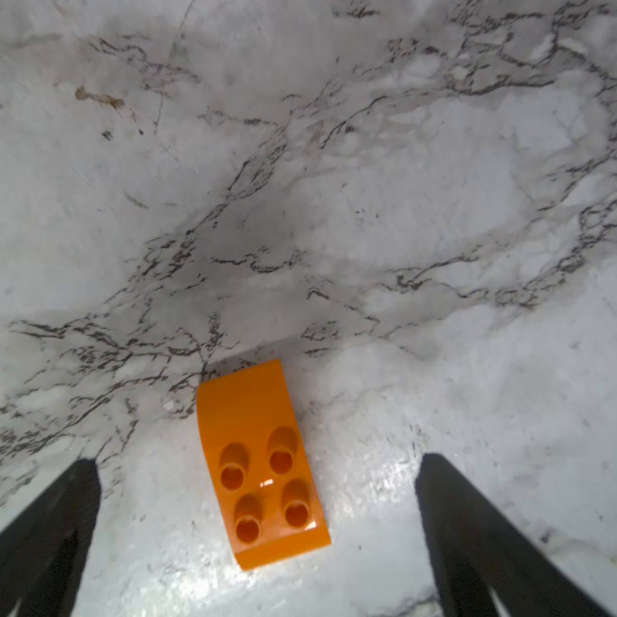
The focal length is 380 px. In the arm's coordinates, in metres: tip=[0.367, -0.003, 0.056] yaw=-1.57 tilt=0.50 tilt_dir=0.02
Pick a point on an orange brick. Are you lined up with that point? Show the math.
Orange brick: pixel (259, 468)
Going straight down, the gripper lands at: (259, 441)
Gap right in the image ~ 0.000 m
Gap up in the image ~ -0.007 m
Image right, in the arm's axes = (cos(yaw), sin(yaw)) = (cos(-1.57), sin(-1.57)) = (0.001, -1.000)
Image up, in the arm's axes = (-sin(yaw), cos(yaw)) = (1.000, 0.001)
Move = gap right * image right + gap up * image up = 0.000 * (0.001, -1.000) + (-0.007) * (1.000, 0.001) = (-0.007, 0.000) m
Goal = tip + move = (0.367, -0.003) + (-0.007, 0.000) = (0.360, -0.003) m
Length of the move = sqrt((-0.007)**2 + 0.000**2) = 0.007 m
Lined up (within 0.02 m)? 0.007 < 0.02, so yes
